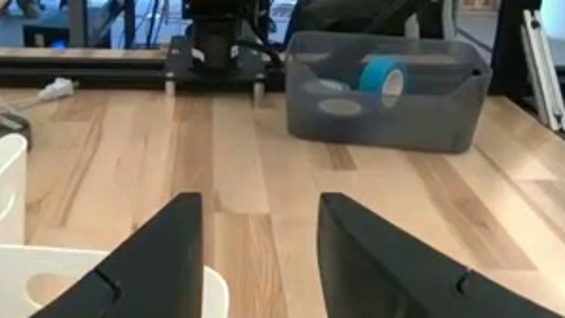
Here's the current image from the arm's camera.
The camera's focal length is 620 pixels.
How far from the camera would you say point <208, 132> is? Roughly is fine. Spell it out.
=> six hundred thirty-three millimetres
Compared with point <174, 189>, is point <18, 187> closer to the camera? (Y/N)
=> Y
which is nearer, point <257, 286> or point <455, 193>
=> point <257, 286>
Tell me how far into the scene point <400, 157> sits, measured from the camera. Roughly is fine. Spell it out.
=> six hundred ten millimetres
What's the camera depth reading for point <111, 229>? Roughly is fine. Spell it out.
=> four hundred fifty-one millimetres
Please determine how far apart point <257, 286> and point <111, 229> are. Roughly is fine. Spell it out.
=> one hundred twenty-four millimetres
